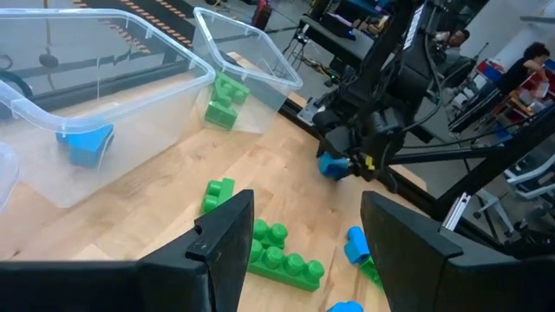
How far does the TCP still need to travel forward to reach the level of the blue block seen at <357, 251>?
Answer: About 300 millimeters
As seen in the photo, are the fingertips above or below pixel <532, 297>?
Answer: Above
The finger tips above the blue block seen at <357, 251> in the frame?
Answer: Yes
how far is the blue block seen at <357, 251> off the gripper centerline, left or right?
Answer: Right by 122 millimeters
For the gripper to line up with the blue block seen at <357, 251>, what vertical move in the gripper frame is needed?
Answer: Down by 256 millimeters
